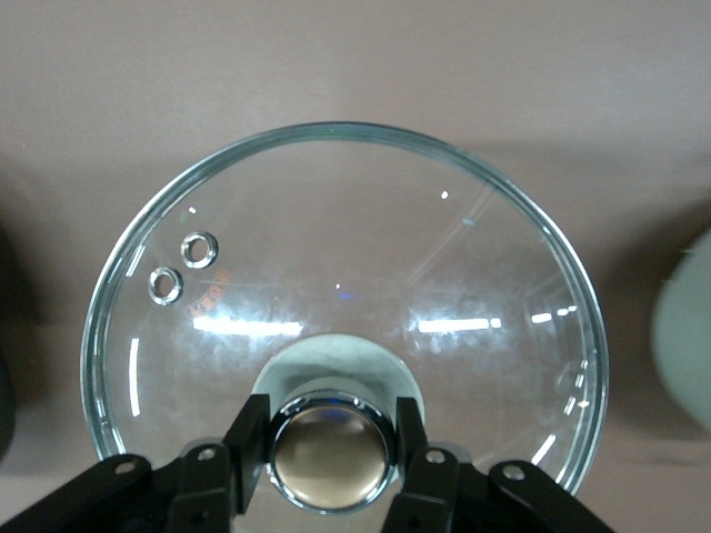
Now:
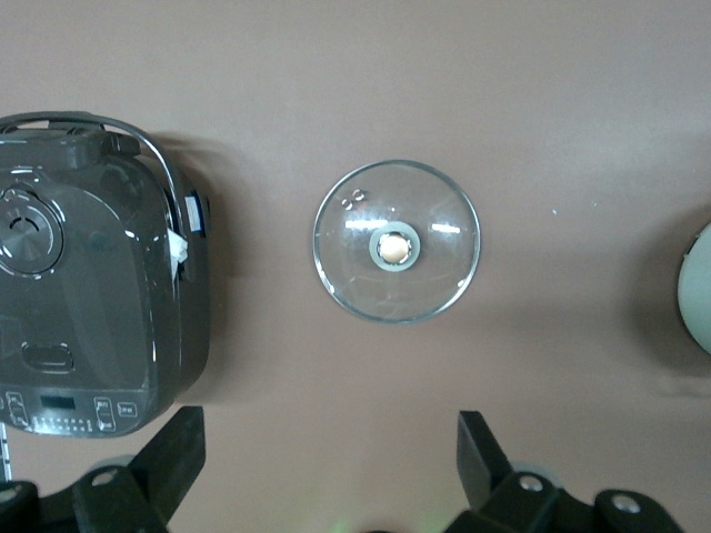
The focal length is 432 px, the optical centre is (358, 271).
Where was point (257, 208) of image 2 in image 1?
[47, 234]
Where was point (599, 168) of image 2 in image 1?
[530, 153]
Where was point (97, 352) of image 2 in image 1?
out of view
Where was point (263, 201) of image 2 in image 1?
[54, 224]
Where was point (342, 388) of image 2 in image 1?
hidden
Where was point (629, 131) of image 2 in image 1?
[575, 93]
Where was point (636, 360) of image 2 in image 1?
hidden
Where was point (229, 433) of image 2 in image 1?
hidden
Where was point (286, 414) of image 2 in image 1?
hidden
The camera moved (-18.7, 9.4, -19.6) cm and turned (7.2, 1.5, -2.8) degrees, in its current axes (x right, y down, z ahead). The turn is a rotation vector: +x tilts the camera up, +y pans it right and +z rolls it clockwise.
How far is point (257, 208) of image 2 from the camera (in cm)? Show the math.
In image 1: (47, 234)
Lens distortion: small
With the camera's turn undone = (47, 234) rotated by (-7.2, -1.5, 2.8) degrees = (32, 273)
Shift in x = 32 - 257 = -225 px
Pixels from centre = 32 - 358 = -326 px
Depth = (focal length × move right - pixels from centre × move ahead) / shift = (432 × (-18.7) - (-326) × (-19.6)) / (-225) = (-8078.4 - 6389.6) / (-225) = -14468 / (-225) = 64.3 cm
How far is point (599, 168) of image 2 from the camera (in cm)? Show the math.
In image 1: (530, 153)
Lens distortion: small
With the camera's turn undone = (530, 153) rotated by (-7.2, -1.5, 2.8) degrees = (517, 218)
Shift in x = 517 - 599 = -82 px
Pixels from centre = 517 - 358 = 159 px
Depth = (focal length × move right - pixels from centre × move ahead) / shift = (432 × (-18.7) - 159 × (-19.6)) / (-82) = (-8078.4 - (-3116.4)) / (-82) = -4962 / (-82) = 60.5 cm
